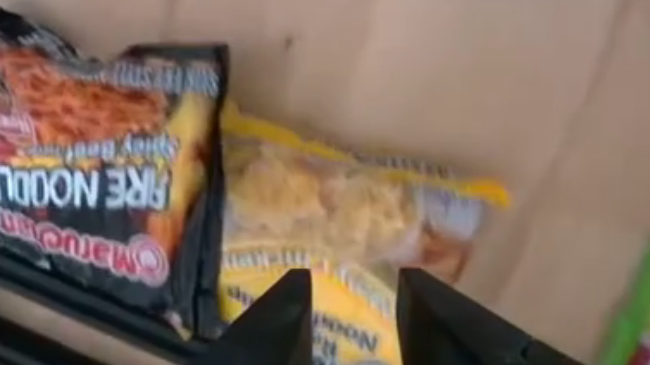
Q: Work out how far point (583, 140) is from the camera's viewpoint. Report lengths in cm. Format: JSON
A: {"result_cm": 22.7}
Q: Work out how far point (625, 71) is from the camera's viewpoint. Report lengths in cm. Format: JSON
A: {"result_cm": 21.8}
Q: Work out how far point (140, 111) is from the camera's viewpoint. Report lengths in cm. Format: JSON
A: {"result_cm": 22.6}
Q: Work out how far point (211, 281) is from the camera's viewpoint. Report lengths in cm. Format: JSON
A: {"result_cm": 24.2}
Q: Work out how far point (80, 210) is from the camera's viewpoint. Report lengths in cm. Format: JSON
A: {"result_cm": 24.8}
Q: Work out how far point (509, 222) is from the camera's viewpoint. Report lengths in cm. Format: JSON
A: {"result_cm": 24.1}
